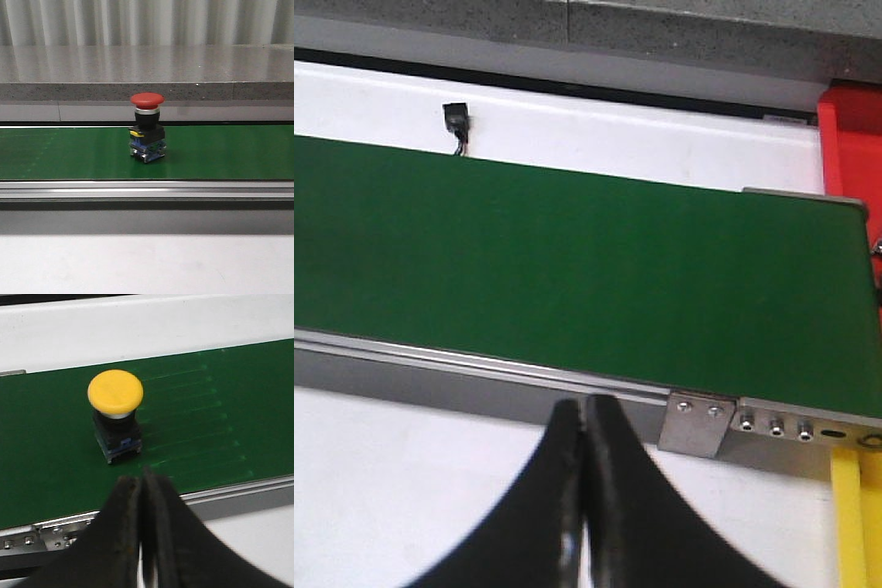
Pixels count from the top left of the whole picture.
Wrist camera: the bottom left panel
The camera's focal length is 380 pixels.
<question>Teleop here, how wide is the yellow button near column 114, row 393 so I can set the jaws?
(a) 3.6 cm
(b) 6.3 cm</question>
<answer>(a)</answer>
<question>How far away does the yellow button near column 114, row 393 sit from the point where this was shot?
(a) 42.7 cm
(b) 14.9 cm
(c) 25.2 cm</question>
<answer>(c)</answer>
